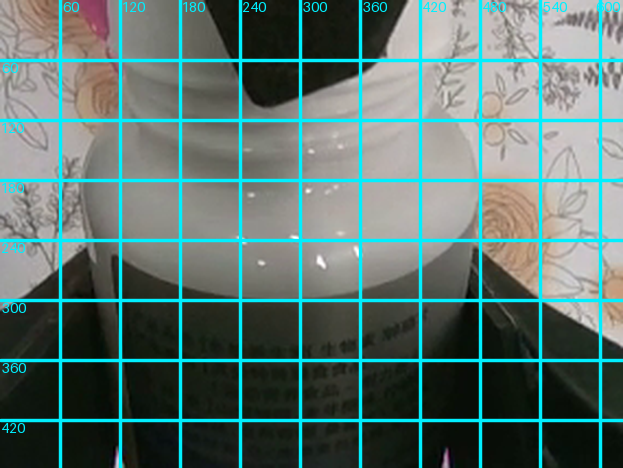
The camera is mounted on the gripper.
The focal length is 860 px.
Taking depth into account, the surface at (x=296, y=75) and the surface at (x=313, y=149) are 1.6 cm apart.
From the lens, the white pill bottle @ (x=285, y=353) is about 9.8 cm away.
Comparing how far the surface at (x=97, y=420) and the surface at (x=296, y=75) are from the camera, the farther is the surface at (x=97, y=420).
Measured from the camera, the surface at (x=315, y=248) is 9.3 cm away.
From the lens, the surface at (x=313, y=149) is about 9.2 cm away.
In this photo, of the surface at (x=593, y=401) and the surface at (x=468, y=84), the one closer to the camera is the surface at (x=593, y=401).
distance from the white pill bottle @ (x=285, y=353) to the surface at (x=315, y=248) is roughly 1.3 cm
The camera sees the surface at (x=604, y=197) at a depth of 31.9 cm.
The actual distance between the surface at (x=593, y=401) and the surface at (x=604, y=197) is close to 25.5 cm.
